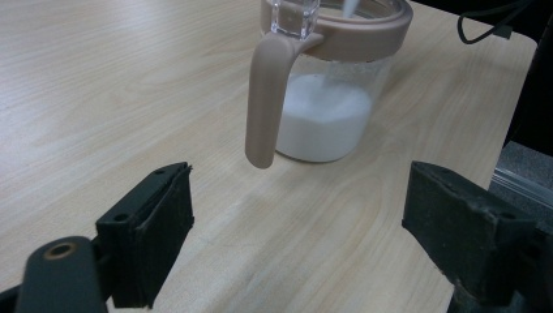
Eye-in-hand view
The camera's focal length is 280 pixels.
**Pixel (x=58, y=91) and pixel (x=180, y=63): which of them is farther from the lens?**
pixel (x=180, y=63)

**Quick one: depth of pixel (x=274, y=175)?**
~0.186 metres

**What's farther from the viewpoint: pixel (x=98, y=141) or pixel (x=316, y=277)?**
pixel (x=98, y=141)

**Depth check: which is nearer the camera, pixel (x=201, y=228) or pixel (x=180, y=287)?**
pixel (x=180, y=287)

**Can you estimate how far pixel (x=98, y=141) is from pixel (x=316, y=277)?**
~0.166 metres

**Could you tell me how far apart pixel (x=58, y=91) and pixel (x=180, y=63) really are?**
~0.101 metres

